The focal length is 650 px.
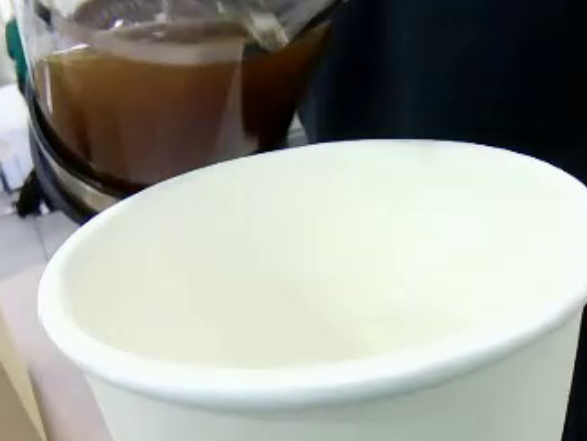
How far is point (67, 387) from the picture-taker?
20.54 inches

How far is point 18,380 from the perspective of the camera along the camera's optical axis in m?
0.438

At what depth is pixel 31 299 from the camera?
0.728m

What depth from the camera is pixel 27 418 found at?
408 mm

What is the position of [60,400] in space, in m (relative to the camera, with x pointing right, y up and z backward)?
(-0.193, -0.142, -0.505)

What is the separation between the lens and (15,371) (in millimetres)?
446

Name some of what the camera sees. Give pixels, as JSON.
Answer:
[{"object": "white paper cup", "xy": [333, 412]}, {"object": "dark brown drink", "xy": [170, 94]}]

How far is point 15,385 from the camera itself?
1.357 feet

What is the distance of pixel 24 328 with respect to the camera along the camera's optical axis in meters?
0.655

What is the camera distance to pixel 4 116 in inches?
231.36
